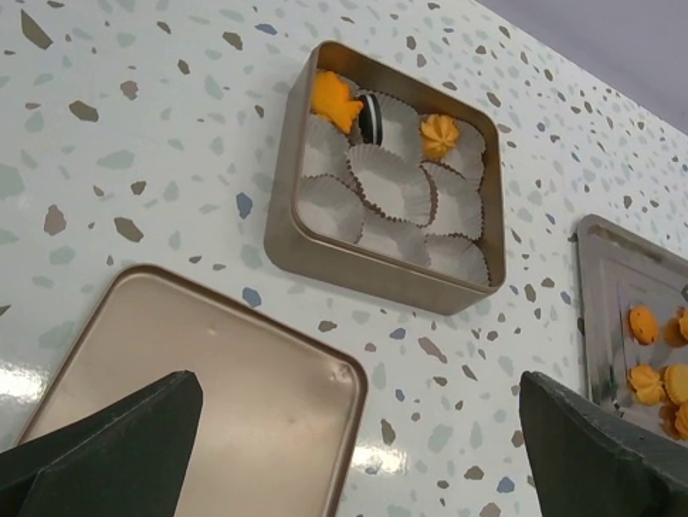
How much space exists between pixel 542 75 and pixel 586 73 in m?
0.100

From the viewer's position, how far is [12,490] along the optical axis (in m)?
0.076

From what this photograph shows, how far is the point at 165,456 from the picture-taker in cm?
12.6

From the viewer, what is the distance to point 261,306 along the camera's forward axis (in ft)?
1.301

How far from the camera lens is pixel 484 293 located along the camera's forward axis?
41.8cm

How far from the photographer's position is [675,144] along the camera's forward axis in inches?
31.03

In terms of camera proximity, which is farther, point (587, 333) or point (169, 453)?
point (587, 333)

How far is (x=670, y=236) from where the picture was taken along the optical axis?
68.3 centimetres

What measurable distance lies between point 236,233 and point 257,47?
183 millimetres

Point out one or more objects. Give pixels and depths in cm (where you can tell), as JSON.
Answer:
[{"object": "lid", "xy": [193, 472]}, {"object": "tray", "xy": [606, 316], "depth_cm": 56.2}]

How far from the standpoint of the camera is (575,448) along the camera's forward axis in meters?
0.102

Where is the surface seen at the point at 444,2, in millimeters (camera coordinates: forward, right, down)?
(655, 119, -299)

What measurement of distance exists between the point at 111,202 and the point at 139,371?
0.116 meters

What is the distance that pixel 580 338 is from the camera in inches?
20.87

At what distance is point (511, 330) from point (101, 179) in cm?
35.2

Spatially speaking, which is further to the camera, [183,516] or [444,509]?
[444,509]

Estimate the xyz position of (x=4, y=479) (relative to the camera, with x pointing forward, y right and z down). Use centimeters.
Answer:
(8.0, -4.8, 3.2)

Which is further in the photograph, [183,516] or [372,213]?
[372,213]
